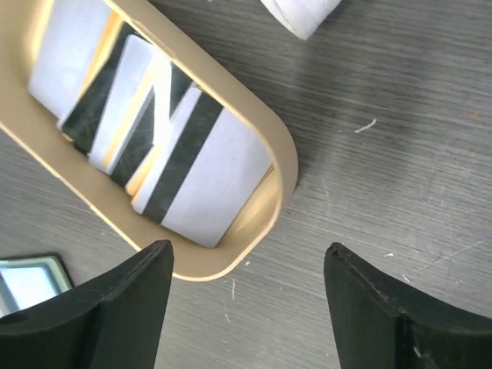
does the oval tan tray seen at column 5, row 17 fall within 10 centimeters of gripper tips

No.

